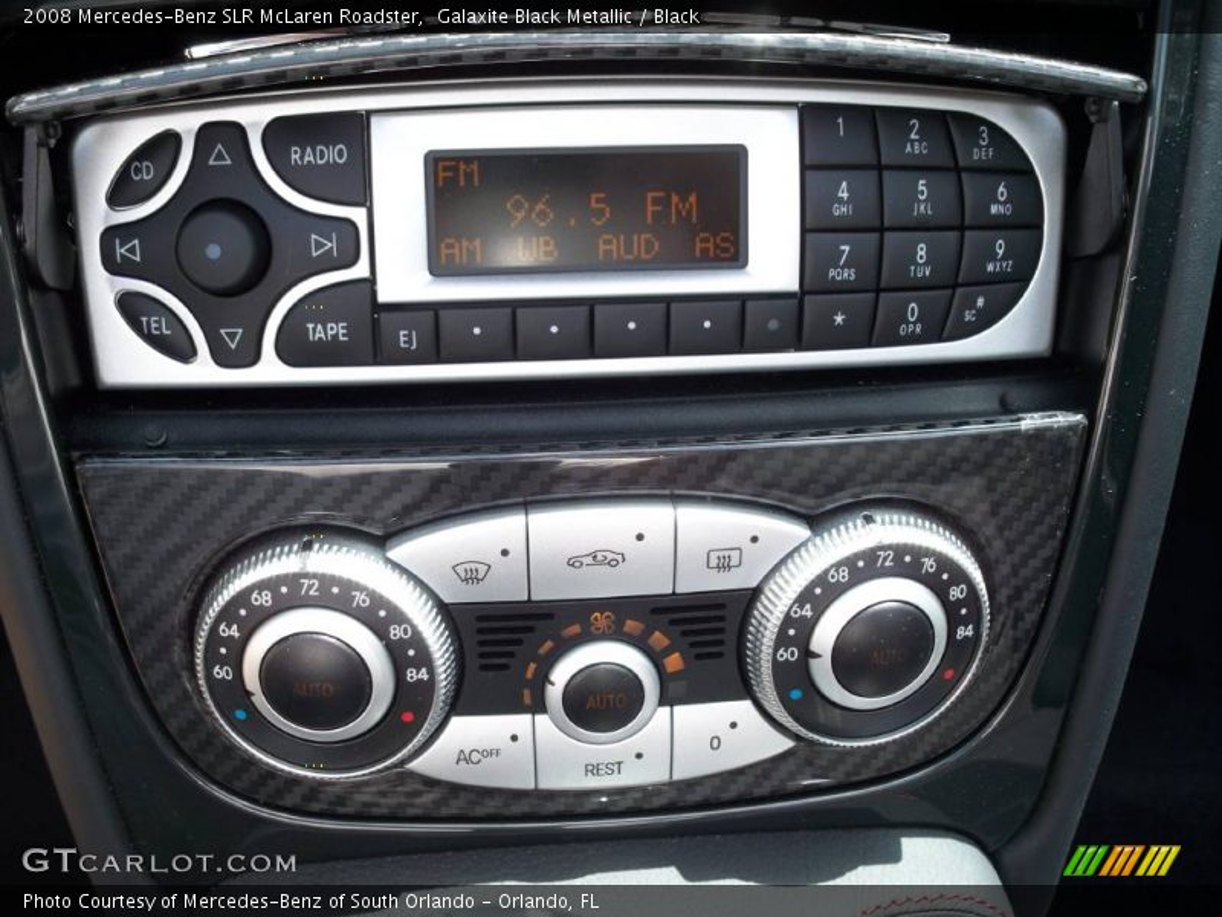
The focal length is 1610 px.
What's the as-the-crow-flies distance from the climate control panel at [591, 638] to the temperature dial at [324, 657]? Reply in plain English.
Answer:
It comes to 52 mm.
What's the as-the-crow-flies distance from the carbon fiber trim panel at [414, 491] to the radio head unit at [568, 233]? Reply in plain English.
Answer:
It comes to 58 mm.
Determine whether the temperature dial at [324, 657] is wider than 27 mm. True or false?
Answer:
True.
